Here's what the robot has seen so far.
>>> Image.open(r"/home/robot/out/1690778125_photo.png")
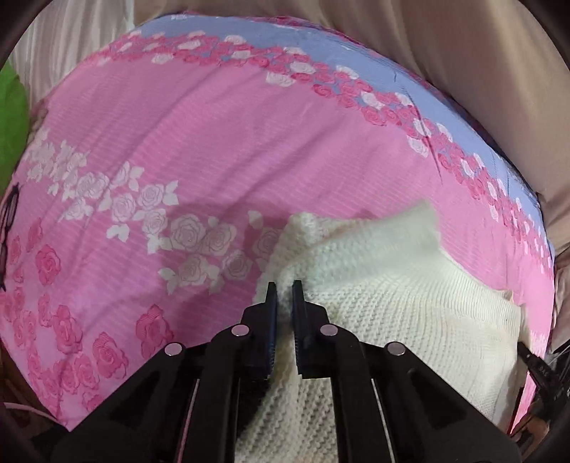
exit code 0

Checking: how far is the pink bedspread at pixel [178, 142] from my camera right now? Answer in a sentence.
Seen from the camera, the pink bedspread at pixel [178, 142] lies at a depth of 6.3in.
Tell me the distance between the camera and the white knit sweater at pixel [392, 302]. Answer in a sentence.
The scene depth at the white knit sweater at pixel [392, 302] is 5.2in.
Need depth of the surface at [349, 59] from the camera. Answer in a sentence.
Along the camera's viewing axis, the surface at [349, 59] is 11.2in out.
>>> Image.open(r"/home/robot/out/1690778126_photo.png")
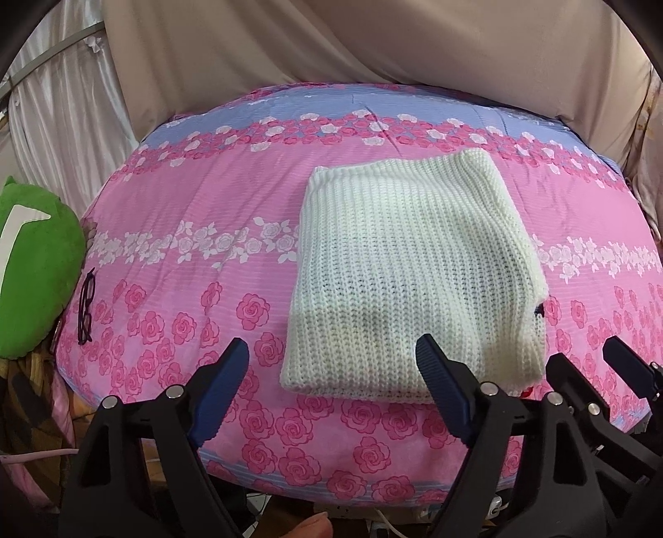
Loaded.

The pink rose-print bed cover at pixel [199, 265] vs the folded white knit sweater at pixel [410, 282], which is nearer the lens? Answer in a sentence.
Looking at the pink rose-print bed cover at pixel [199, 265] and the folded white knit sweater at pixel [410, 282], what sits nearer the lens is the folded white knit sweater.
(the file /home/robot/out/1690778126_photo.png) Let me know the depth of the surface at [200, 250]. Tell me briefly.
The surface at [200, 250] is at a depth of 11.3in.
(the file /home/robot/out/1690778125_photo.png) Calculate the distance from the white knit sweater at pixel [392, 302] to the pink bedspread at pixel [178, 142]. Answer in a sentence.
As the crow flies, the white knit sweater at pixel [392, 302] to the pink bedspread at pixel [178, 142] is 8.2in.
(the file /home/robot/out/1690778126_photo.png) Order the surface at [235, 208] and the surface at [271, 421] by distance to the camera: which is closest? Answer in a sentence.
Of the surface at [235, 208] and the surface at [271, 421], the one in front from the camera's view is the surface at [271, 421].
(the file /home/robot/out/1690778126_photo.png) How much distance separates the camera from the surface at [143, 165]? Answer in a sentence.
The estimated depth of the surface at [143, 165] from the camera is 17.6in.
